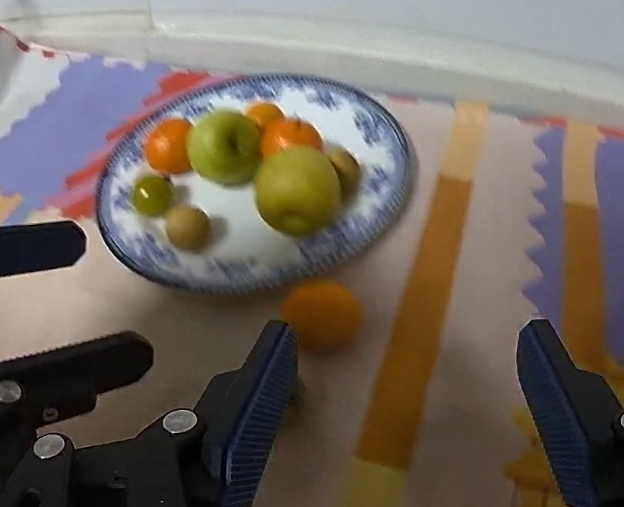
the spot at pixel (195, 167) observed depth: 30.4 centimeters.
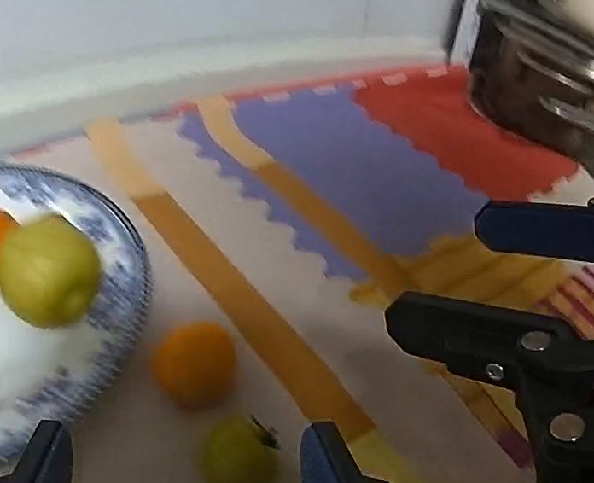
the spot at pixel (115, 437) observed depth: 18.8 centimeters.
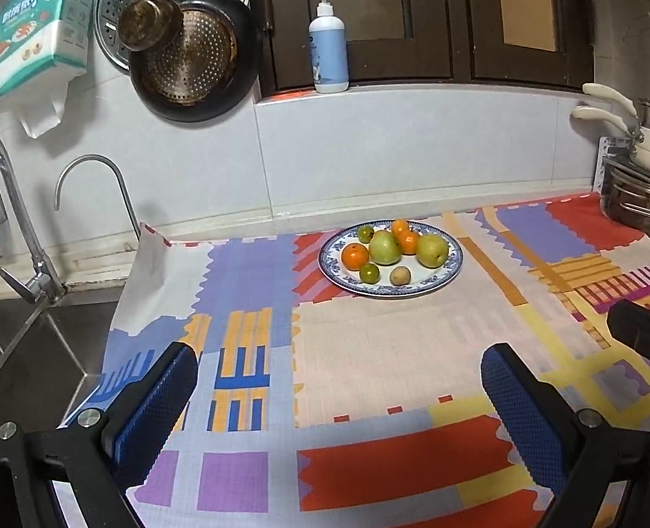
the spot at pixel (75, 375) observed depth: 40.5 centimeters.
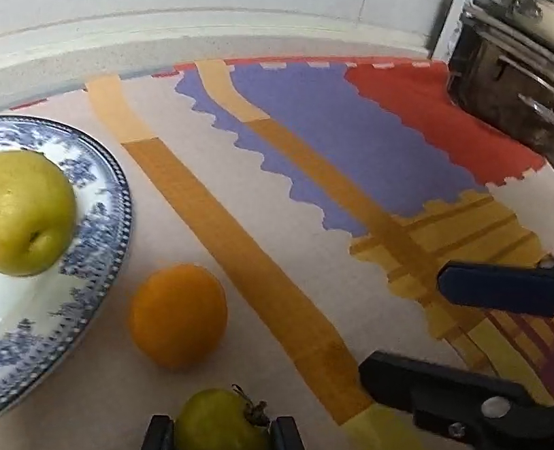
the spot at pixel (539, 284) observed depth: 13.7 centimeters.
